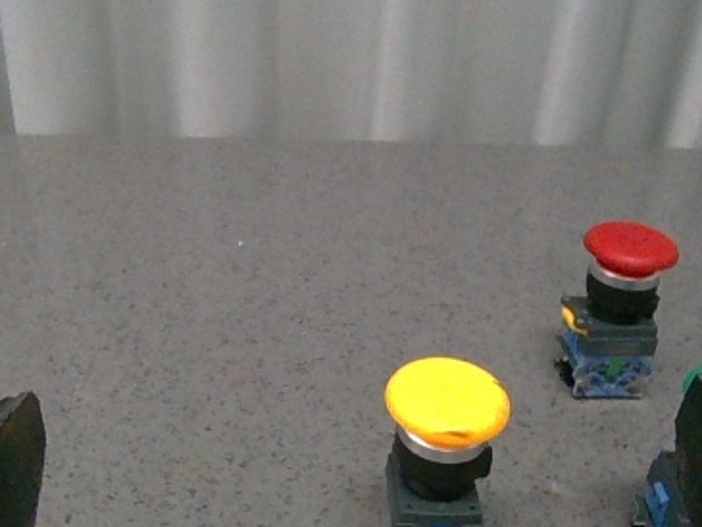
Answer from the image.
Operator: Left of the end effector or right of it, where's the yellow cap near (x=445, y=401)? Tell me briefly.
Robot: Hmm, right.
Operator: left shift needed to align gripper with the red button?
Robot: No.
Operator: how much further forward from the jaw tips to the red button
Tell me briefly.
Robot: The red button is 20.3 centimetres ahead.
Operator: How much further along its pointing direction must the tool tip go to reach the level of the yellow cap near (x=445, y=401)? Tell me briefly.
Robot: Estimated 10.6 centimetres.
